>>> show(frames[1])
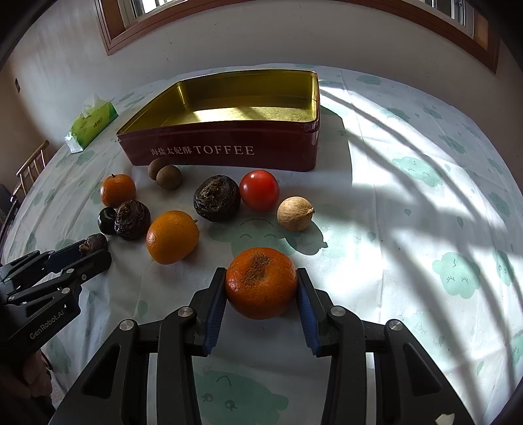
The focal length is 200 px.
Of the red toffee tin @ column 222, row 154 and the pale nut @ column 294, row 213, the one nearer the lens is the pale nut.
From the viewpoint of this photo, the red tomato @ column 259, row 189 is 0.142 metres away.
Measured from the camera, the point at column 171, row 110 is 0.280 metres away.
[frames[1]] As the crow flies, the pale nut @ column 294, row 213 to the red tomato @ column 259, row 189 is 0.031 metres.
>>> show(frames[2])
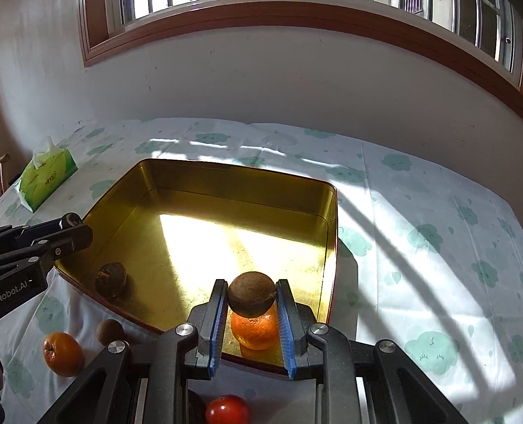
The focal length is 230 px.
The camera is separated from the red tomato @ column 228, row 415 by 0.094 metres.
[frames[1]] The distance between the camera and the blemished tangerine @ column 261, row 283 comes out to 0.095 metres.
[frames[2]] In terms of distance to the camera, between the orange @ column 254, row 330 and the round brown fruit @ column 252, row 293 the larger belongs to the orange.
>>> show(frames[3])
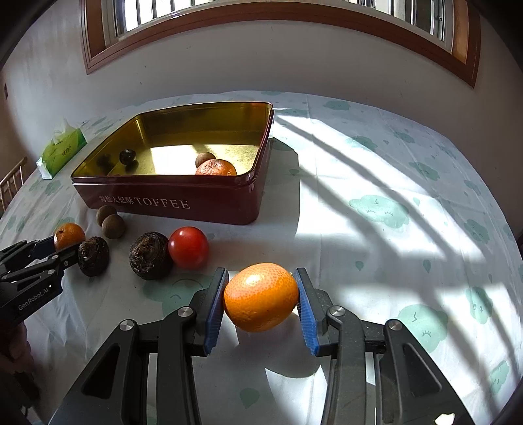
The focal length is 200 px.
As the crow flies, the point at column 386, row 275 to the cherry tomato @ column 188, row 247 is 0.154 metres.
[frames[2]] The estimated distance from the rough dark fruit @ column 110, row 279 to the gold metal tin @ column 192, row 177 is 0.150 metres.
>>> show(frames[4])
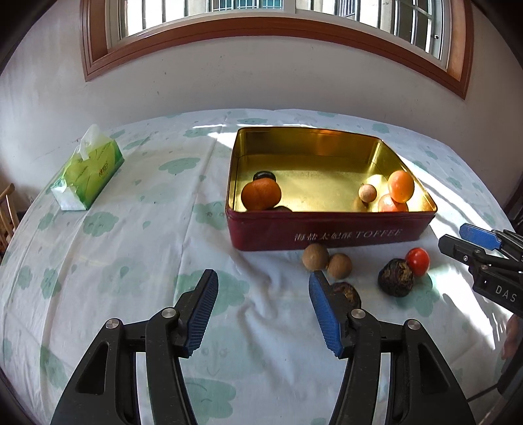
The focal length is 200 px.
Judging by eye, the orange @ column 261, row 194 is 0.197 metres from the camera.
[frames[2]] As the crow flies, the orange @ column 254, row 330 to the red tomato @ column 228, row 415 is 0.061 metres.
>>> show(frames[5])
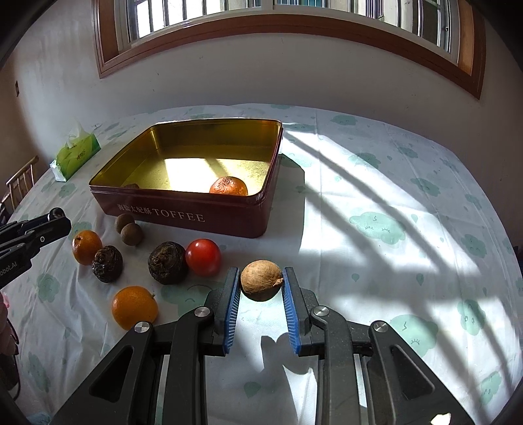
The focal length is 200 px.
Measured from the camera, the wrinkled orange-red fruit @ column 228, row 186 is 0.193 metres away.
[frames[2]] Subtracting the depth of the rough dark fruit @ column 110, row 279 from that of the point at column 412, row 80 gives 0.207 metres.
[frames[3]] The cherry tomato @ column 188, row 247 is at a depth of 0.131 metres.
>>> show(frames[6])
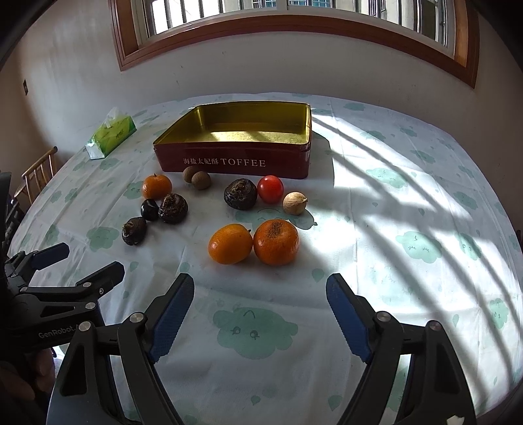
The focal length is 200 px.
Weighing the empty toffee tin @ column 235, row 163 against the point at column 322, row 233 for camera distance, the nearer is the point at column 322, row 233.
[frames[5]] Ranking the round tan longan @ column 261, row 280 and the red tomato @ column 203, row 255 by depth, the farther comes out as the red tomato.
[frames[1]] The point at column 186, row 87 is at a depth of 0.277 metres.
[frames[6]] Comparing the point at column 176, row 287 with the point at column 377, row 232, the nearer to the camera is the point at column 176, row 287.
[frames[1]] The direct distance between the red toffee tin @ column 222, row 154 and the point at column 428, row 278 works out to 0.208 metres.
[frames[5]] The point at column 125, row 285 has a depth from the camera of 0.155 metres.
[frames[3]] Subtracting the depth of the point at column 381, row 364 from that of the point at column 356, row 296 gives 0.076 metres.
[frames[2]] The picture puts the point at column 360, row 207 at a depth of 0.269 metres.
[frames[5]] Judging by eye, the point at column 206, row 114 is 0.439 metres from the camera.
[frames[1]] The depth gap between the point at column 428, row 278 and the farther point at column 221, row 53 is 0.376 metres.
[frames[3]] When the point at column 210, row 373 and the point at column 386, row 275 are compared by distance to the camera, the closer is the point at column 210, row 373.
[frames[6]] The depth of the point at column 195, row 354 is 0.133 metres.
